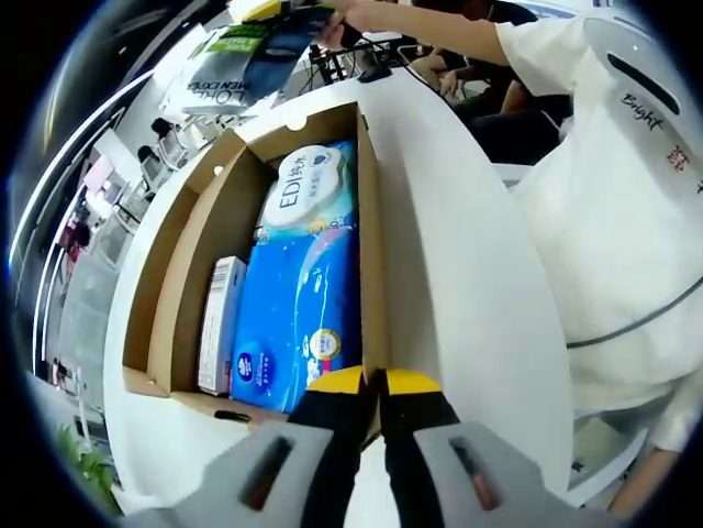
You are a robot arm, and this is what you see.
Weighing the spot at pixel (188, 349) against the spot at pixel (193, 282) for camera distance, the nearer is the spot at pixel (188, 349).
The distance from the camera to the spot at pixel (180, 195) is 27 cm.
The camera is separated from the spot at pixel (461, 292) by 18 cm.
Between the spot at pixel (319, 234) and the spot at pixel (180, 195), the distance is 30 cm.
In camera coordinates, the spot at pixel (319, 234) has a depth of 17 cm.
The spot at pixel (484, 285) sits 18 cm from the camera.
